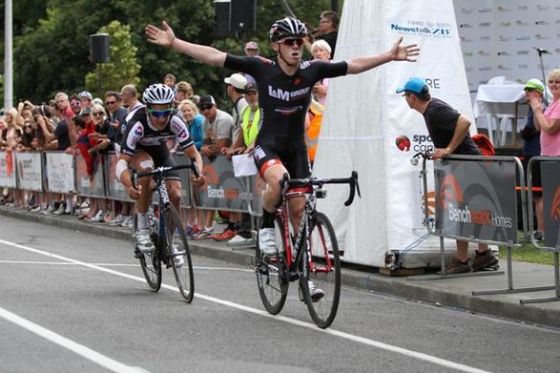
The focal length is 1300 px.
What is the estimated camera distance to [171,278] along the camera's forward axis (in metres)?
14.0

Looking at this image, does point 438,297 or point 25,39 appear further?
point 25,39

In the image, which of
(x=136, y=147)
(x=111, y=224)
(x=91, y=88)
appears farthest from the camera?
(x=91, y=88)

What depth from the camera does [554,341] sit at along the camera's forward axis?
9969 millimetres

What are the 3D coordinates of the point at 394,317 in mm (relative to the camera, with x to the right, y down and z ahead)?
(985, 1125, 11195)

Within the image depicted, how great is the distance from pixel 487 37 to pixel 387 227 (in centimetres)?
924

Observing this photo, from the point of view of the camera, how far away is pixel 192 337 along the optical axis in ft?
31.5

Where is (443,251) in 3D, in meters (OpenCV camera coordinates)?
(1.68, 0.67, 13.42)

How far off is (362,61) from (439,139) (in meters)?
2.49

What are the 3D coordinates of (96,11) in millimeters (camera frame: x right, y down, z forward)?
(-9036, -8612, 64187)

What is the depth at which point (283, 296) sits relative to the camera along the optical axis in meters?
10.8

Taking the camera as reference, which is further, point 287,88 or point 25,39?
point 25,39

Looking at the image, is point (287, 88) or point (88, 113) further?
point (88, 113)

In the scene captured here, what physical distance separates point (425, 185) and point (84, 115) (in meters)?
10.3

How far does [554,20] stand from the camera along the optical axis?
21.0 metres

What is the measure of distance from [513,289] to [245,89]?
566cm

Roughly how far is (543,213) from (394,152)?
2.76 m

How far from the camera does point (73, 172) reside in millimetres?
23858

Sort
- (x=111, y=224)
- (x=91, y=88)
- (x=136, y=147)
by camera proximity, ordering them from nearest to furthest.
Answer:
(x=136, y=147) < (x=111, y=224) < (x=91, y=88)

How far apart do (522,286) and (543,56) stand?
9146 millimetres

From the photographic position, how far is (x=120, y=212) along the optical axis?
2239 cm

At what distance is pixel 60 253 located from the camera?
17.2m

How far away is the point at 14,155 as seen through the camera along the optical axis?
90.5 ft
